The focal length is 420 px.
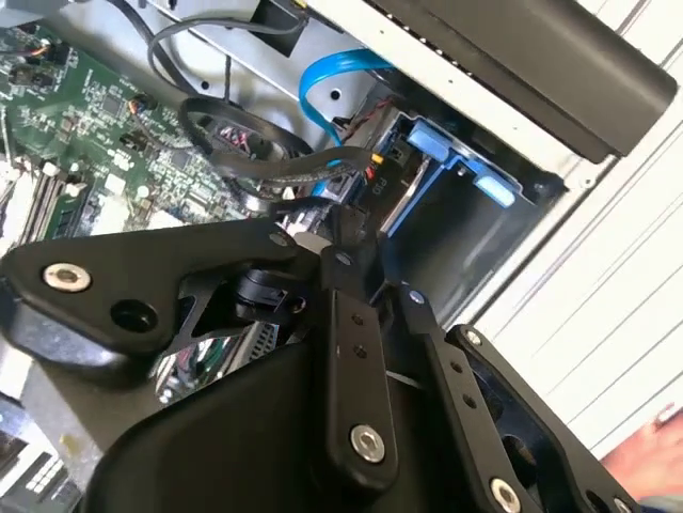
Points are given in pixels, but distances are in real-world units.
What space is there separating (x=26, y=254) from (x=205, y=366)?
269 mm

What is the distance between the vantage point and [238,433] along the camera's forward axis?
6.5 centimetres

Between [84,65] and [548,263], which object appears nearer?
[84,65]

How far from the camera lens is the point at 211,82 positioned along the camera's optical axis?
0.30 meters

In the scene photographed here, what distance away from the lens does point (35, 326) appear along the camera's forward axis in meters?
0.06

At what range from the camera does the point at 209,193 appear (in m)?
0.32

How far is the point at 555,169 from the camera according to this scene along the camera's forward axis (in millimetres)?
151

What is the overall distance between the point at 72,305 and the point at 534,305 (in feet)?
1.16

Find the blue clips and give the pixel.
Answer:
[449, 151]

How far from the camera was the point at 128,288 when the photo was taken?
0.07m

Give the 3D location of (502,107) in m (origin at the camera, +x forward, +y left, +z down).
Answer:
(0.145, -0.056, -0.051)

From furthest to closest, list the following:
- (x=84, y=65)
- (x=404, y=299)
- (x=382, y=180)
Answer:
(x=84, y=65) > (x=382, y=180) > (x=404, y=299)

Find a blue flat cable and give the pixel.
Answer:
[326,76]

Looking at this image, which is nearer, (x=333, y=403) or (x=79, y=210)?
(x=333, y=403)

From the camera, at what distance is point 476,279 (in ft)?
0.61

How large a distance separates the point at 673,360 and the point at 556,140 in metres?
0.32

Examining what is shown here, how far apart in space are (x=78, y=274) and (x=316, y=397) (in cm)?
4.6

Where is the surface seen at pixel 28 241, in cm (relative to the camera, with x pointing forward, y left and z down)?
(32.9, 24.5, -1.1)

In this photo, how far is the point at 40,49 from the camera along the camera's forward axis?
283 mm
